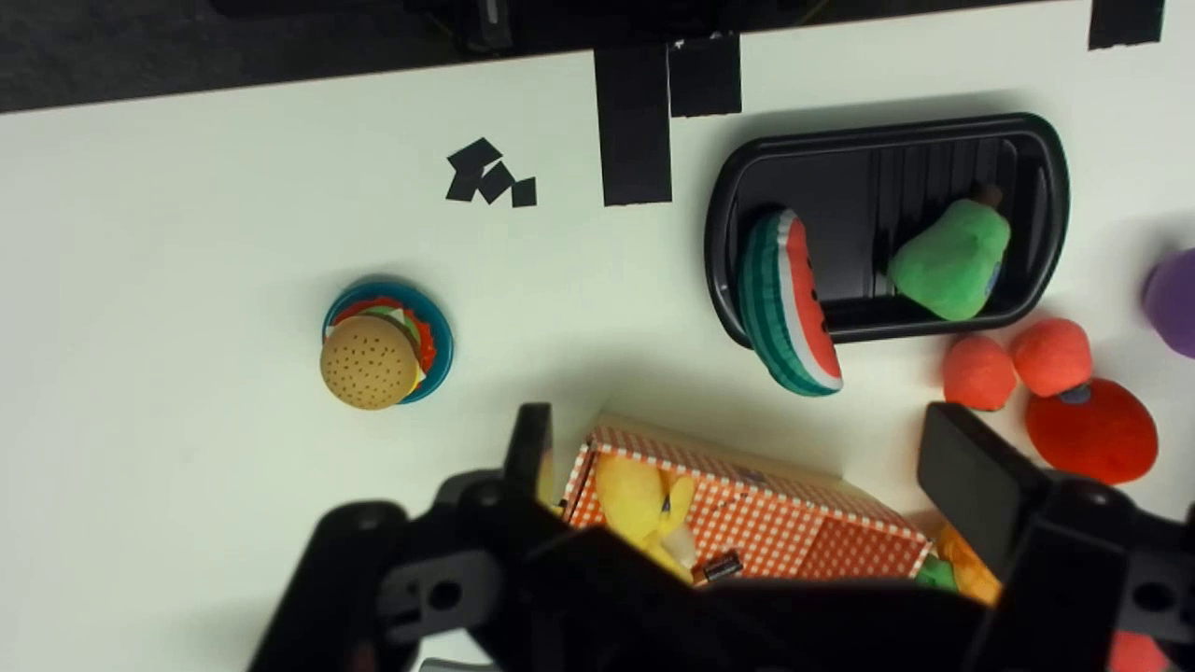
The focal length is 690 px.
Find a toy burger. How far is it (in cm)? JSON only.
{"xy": [372, 359], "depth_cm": 46.8}
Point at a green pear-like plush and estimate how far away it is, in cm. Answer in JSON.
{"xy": [952, 260], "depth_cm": 46.3}
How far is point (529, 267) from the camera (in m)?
0.51
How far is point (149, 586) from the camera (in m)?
0.60
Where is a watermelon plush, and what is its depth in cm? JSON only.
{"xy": [792, 303], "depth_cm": 45.2}
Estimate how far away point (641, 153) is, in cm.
48.9
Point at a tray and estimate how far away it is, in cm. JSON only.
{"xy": [821, 177], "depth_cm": 49.5}
